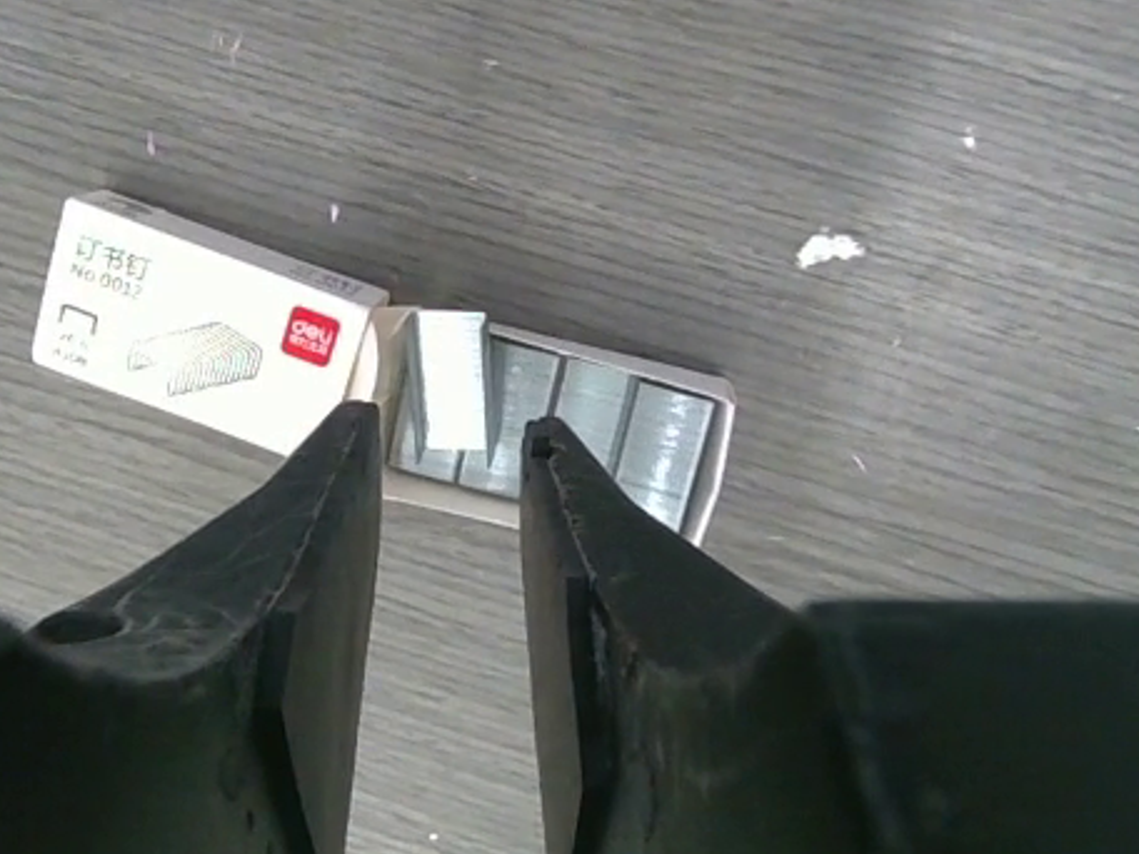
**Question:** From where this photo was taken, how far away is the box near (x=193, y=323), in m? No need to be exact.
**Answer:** 0.18 m

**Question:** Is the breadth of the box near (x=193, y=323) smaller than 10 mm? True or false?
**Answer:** false

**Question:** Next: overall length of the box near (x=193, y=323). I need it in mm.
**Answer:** 53 mm

